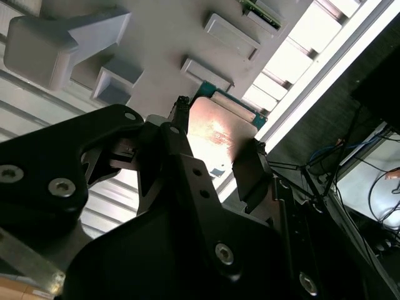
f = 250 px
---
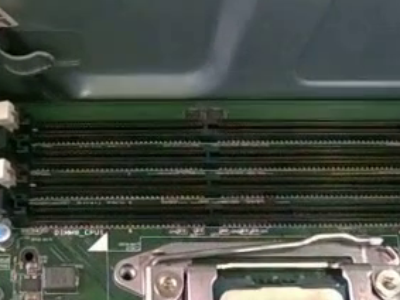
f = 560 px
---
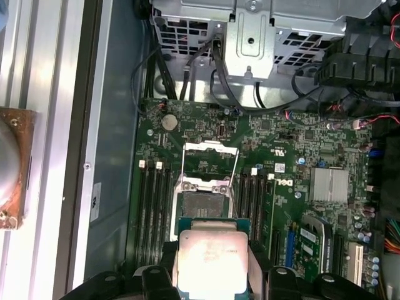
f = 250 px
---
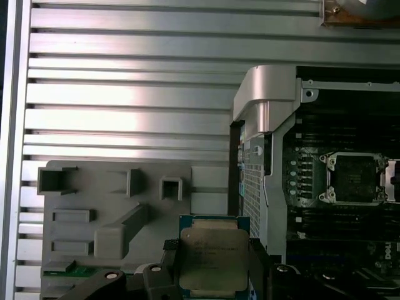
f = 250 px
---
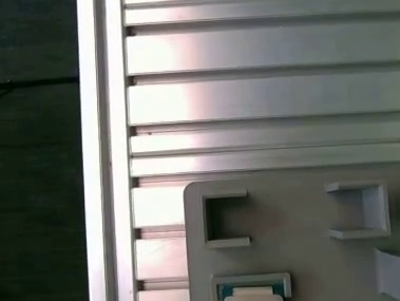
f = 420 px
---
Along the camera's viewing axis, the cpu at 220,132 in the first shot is 15 centimeters out.
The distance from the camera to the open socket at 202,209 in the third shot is 31 centimeters.
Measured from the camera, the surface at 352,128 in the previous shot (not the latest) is 35 centimeters away.
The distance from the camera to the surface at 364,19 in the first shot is 24 centimeters.
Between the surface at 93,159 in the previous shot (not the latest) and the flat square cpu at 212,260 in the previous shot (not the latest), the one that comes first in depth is the flat square cpu at 212,260 in the previous shot (not the latest).
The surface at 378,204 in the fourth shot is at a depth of 35 centimeters.
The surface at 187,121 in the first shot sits 13 centimeters from the camera.
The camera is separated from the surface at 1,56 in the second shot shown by 18 centimeters.
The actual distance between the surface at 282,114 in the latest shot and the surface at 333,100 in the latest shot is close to 4 centimeters.
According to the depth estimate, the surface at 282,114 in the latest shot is 33 centimeters from the camera.
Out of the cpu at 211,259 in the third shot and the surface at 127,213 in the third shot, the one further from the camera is the surface at 127,213 in the third shot.
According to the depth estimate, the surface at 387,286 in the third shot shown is 31 centimeters from the camera.
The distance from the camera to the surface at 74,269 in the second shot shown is 17 centimeters.
